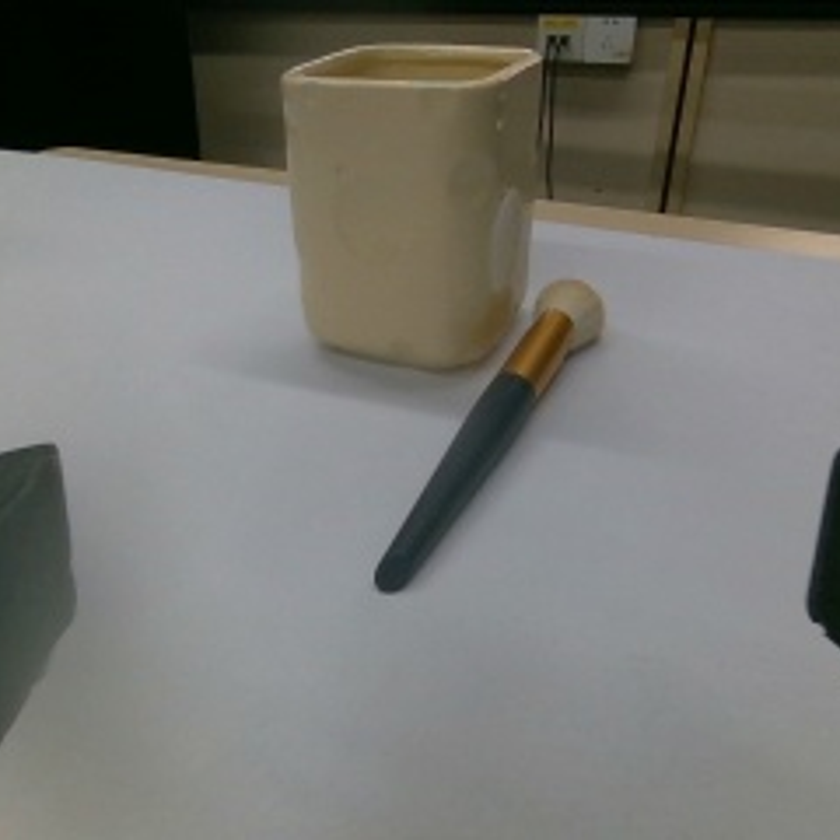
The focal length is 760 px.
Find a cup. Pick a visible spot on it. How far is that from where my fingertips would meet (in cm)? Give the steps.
Where the fingertips would meet: pixel (429, 477), depth ≈ 11.2 cm
Cup: pixel (411, 113), depth ≈ 24.6 cm
Ahead = object depth - fingertip depth = 24.6 - 11.2 = 13.4 cm
Right of the fingertips ≈ 0.5 cm
Down from the fingertips ≈ -10.8 cm
Straight-line distance = sqrt(ahead^2 + right^2 + down^2) = sqrt(13.4^2 + 0.5^2 + (-10.8)^2) = 17.2 cm
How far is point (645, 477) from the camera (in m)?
0.24
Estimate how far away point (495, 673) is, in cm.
18.5
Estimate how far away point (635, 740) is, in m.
0.17
